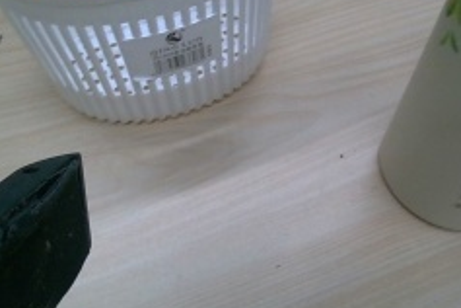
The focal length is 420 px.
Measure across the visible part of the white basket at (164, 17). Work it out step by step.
Physical size ≈ 13.2 cm
Endpoints: (8, 17), (269, 17)
Apparent size = 269 − 8 = 261 px
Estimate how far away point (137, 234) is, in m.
0.222
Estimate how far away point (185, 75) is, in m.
0.232
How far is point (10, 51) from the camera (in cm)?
29.8
